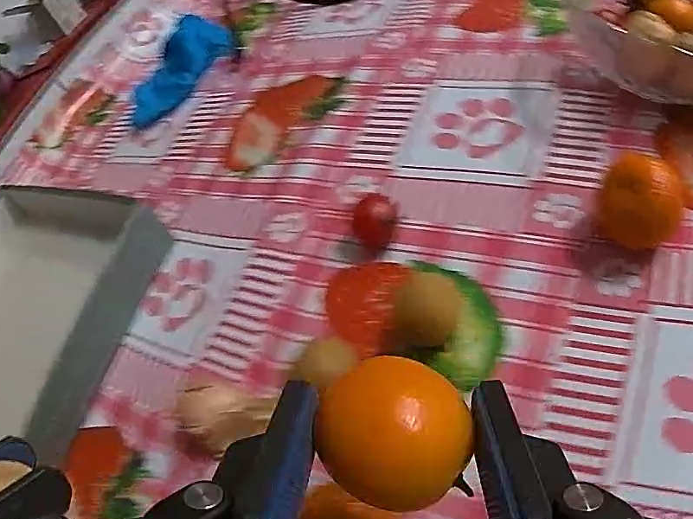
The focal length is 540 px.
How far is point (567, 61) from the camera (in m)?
0.266
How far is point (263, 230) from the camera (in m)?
0.264
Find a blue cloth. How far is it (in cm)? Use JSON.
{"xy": [194, 48], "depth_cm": 37.0}
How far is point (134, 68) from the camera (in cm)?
44.3
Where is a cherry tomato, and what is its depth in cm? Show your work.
Position in the image: (376, 215)
Edge pixels: (362, 244), (386, 197)
Apparent size = √((386 - 362)² + (244 - 197)²) = 53 px
Physical size ≈ 2.2 cm
Depth = focal length · physical size / apparent size = 540 · 2.2 / 53 = 22.4 cm
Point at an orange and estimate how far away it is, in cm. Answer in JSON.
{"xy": [395, 433], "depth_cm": 9.8}
